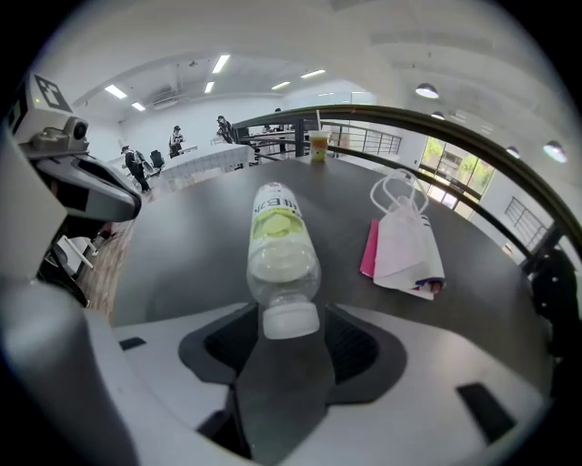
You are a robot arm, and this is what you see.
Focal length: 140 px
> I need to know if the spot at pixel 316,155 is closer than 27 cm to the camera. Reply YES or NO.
NO.
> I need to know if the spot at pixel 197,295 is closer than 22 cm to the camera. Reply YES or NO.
YES.
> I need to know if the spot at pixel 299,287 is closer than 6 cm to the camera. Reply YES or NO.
NO.
